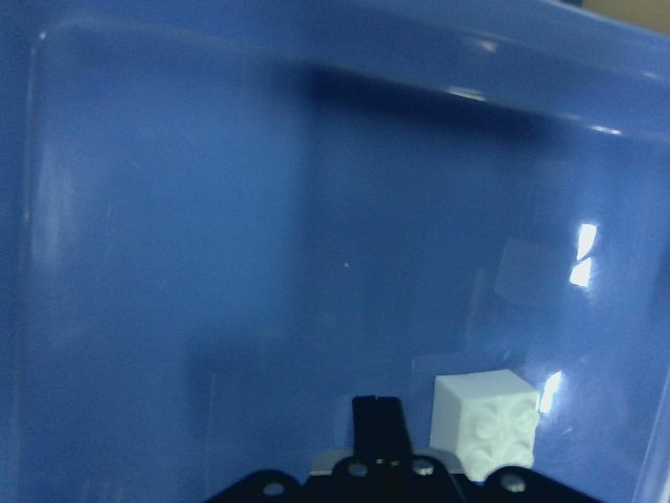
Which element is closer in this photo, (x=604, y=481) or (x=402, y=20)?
(x=402, y=20)

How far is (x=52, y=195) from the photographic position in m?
0.130

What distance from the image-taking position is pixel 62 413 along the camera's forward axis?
0.466ft

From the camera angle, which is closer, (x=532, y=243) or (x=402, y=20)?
(x=402, y=20)

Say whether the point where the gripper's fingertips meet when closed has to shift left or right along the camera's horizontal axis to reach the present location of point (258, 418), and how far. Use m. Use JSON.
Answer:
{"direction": "left", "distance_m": 0.039}

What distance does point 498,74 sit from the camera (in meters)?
0.153

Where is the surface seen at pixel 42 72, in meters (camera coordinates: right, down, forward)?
(-0.076, -0.046, 0.124)

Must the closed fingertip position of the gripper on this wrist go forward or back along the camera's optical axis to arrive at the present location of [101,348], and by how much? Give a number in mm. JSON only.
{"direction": "back", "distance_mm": 18}

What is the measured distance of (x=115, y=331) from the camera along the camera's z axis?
0.142m

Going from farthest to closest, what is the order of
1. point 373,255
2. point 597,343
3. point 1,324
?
point 597,343
point 373,255
point 1,324

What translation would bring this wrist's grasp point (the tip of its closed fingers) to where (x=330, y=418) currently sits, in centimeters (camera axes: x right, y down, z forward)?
(-1.5, 0.0, 1.0)

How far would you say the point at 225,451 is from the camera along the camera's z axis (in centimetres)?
16.0

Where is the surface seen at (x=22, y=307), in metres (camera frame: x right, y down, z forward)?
(-0.086, 0.015, 0.132)

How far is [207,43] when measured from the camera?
0.441ft

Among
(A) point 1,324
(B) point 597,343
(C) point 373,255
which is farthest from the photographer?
(B) point 597,343

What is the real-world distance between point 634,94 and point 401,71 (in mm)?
82

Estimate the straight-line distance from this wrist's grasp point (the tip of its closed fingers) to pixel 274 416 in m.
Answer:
0.034

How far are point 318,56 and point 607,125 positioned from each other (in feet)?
0.368

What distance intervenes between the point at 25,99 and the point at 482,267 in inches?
5.86

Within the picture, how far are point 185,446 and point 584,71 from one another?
6.81 inches

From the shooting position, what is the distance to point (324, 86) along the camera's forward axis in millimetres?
147

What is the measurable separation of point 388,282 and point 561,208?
0.073 meters

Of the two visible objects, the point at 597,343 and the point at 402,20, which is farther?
the point at 597,343

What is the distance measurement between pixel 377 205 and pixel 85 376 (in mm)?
103

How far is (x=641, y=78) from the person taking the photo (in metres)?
0.153

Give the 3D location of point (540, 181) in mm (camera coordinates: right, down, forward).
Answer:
(74, -26, 177)

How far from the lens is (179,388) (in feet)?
0.497
